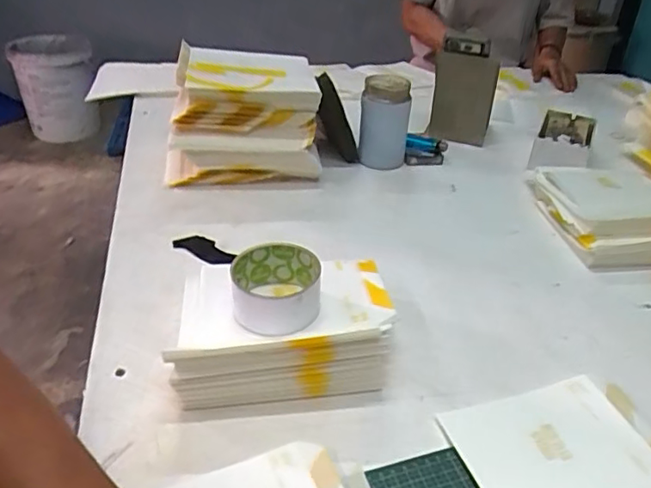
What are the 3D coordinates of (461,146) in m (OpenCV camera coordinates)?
(0.253, -0.182, 1.050)

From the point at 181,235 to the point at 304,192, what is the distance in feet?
0.710

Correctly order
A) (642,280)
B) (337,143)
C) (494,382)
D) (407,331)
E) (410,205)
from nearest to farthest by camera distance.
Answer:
(494,382) → (407,331) → (642,280) → (410,205) → (337,143)

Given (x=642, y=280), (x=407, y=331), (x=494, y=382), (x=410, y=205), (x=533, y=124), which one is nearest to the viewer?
(x=494, y=382)

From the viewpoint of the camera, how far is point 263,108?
83.9 centimetres

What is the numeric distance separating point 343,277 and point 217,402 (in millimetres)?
193

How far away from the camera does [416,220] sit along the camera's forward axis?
0.813 meters

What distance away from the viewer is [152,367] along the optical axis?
0.540m

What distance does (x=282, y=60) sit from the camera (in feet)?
3.191

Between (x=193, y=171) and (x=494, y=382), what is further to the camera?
(x=193, y=171)

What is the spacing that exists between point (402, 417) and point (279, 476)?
123 mm

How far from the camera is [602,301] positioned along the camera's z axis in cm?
65.5

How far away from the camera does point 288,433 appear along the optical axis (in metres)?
0.479

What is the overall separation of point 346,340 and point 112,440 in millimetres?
206

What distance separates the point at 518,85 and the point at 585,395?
119.2 centimetres

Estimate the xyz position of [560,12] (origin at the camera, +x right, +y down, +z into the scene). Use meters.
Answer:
(0.691, -0.683, 1.640)

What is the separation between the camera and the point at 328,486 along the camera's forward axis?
0.427 metres

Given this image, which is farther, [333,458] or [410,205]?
[410,205]

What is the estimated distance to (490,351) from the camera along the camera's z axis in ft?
1.913

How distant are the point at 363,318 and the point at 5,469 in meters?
0.312

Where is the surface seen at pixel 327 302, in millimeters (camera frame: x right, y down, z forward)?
(2, 58, 565)

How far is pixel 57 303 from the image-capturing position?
1.937m

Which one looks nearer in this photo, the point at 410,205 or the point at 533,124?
the point at 410,205
